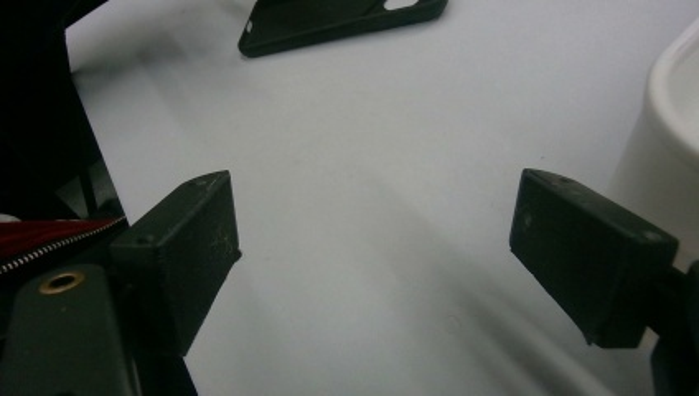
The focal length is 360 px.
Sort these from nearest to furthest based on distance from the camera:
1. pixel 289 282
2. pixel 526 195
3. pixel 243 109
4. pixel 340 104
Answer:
pixel 526 195 < pixel 289 282 < pixel 340 104 < pixel 243 109

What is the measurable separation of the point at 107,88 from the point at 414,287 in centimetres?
34.6

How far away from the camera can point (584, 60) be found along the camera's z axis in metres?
0.192

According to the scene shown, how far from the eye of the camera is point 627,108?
0.169 m

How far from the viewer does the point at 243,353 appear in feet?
0.513

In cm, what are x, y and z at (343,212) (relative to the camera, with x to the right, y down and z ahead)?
(-0.3, 0.7, 18.3)

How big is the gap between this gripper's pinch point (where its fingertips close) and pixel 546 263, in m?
0.048

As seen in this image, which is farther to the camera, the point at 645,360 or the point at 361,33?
the point at 361,33

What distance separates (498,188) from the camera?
165 millimetres

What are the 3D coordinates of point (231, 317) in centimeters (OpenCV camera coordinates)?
(-5.5, 5.6, 16.8)

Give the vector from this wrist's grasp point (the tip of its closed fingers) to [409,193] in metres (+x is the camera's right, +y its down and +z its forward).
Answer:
(0.021, -0.008, 0.065)

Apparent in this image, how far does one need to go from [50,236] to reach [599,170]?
0.971 ft

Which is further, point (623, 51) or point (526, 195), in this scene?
point (623, 51)

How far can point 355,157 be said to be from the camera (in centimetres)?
20.0

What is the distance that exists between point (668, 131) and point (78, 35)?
0.576 metres

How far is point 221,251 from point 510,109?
163 millimetres

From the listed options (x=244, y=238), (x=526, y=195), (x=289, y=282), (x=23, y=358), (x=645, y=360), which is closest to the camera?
(x=23, y=358)

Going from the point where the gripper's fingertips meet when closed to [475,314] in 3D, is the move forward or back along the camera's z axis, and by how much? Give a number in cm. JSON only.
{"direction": "forward", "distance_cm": 2.6}

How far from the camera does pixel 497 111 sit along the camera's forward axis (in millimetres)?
190

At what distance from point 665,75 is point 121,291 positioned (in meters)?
0.111

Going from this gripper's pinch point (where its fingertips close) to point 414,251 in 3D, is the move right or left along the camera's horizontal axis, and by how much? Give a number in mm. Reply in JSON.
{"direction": "right", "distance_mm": 20}

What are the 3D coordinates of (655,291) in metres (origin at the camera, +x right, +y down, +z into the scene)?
(0.055, 0.017, 0.064)

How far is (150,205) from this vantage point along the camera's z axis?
228mm

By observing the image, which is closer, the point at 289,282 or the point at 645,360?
the point at 645,360

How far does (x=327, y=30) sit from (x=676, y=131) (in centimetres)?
25.2

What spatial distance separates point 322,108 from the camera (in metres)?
0.232

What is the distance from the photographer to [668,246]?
61 mm
